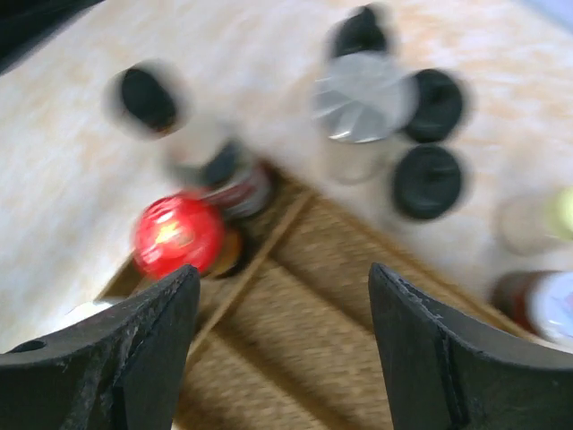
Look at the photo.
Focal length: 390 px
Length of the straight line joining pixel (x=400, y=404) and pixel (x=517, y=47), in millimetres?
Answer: 467 mm
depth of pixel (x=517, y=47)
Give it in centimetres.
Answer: 43.2 cm
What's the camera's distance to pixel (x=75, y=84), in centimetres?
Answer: 47.4 cm
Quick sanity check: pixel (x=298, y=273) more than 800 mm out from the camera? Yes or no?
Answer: No
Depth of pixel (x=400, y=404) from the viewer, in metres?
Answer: 0.107 m
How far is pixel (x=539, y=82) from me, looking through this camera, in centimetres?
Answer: 42.3 cm
